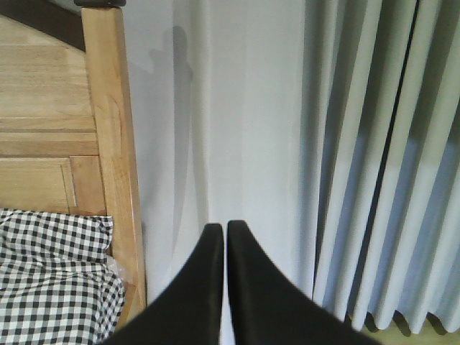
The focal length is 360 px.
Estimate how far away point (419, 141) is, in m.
0.99
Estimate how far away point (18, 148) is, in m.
0.75
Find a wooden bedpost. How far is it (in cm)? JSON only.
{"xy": [103, 23], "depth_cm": 64.9}
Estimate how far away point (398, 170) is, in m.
0.97
